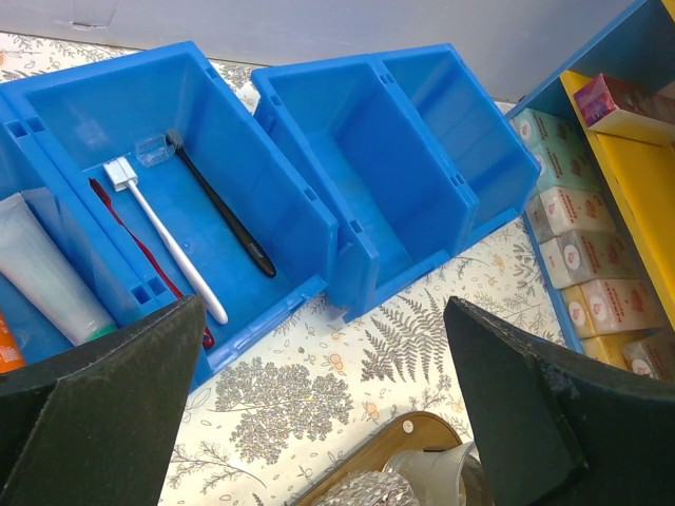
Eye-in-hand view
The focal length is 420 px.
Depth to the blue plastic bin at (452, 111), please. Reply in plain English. Roughly 0.557 metres.
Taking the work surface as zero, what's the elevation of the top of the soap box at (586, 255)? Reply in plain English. Its top is 0.071 metres up.
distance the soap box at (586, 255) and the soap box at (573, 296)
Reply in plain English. Close to 0.060 metres.
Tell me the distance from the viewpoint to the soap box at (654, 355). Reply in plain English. 0.523 metres from the camera.
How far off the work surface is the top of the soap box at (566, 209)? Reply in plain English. It reaches 0.071 metres.
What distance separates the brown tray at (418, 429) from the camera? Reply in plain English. Its depth is about 0.390 metres.
